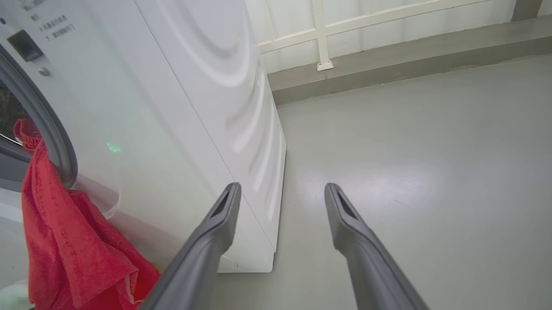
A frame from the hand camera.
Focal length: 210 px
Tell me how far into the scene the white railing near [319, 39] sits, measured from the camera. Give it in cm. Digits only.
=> 93.4
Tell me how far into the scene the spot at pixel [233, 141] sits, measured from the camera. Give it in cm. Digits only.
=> 32.5
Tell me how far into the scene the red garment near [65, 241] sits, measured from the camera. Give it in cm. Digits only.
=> 25.8
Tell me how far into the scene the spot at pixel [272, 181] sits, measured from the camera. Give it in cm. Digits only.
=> 51.0
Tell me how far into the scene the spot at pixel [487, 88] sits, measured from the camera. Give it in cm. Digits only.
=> 68.5
